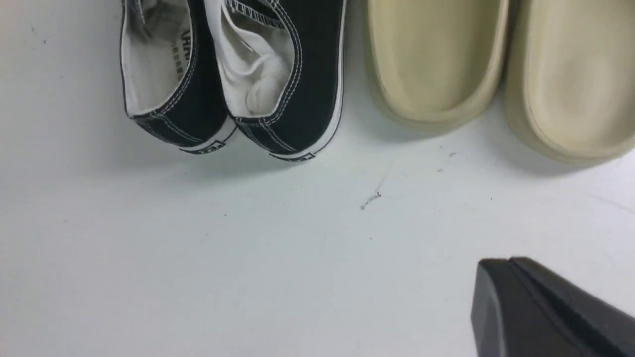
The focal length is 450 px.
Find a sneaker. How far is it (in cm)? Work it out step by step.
Location: (168, 21)
Edge pixels: (123, 87), (210, 65)
Span in the image = sqrt((210 - 123)^2 + (87 - 65)^2) = 90 px
Real span ≈ 5.7 cm
Depth = focal length * real span / span in the image = 450 * 5.7 / 90 = 28.5 cm
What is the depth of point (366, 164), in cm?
32.2
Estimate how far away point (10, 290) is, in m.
0.39
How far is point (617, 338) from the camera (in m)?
0.08
